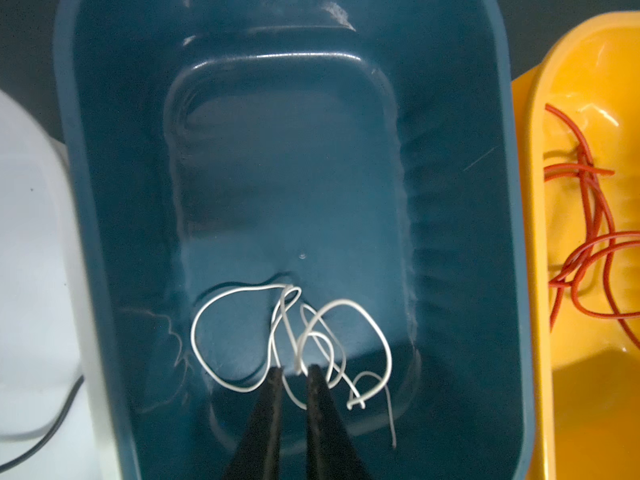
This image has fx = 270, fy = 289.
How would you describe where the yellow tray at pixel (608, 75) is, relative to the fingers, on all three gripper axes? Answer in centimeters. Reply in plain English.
19.4 cm right, 9.3 cm up and 12.2 cm forward to reach the yellow tray.
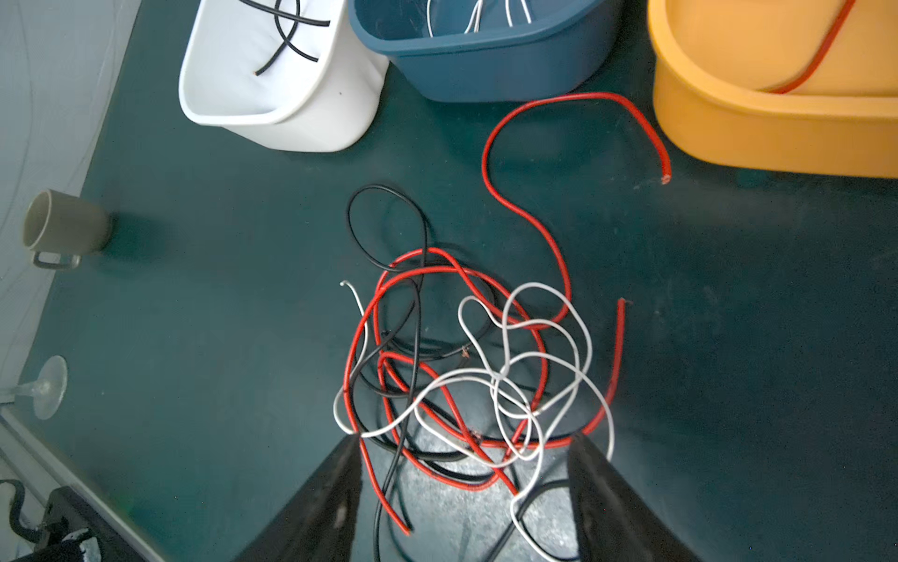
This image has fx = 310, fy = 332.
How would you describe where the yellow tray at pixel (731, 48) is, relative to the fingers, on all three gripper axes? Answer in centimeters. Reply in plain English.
14.4 cm right, 11.1 cm up and 13.5 cm forward to reach the yellow tray.
